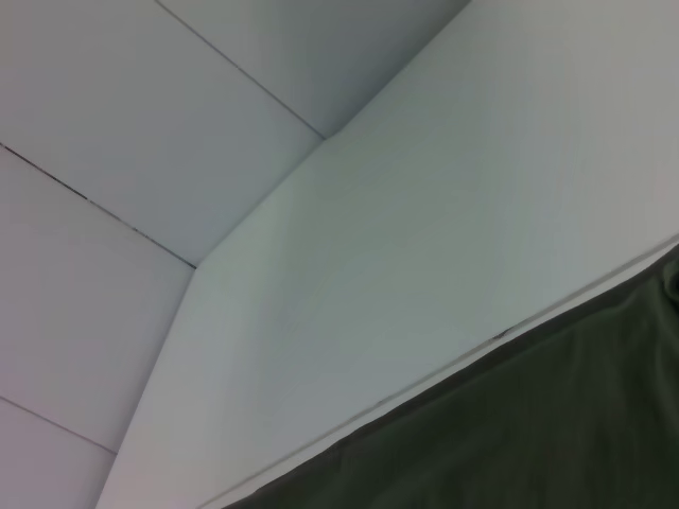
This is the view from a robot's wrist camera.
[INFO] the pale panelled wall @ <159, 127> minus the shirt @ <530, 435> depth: 64.4 centimetres.
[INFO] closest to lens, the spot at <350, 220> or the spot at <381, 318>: The spot at <381, 318>.
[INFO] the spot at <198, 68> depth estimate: 91.2 centimetres.
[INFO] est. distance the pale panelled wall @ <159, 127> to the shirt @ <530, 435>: 80.0 centimetres.
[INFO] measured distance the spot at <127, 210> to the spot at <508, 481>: 90.5 centimetres.
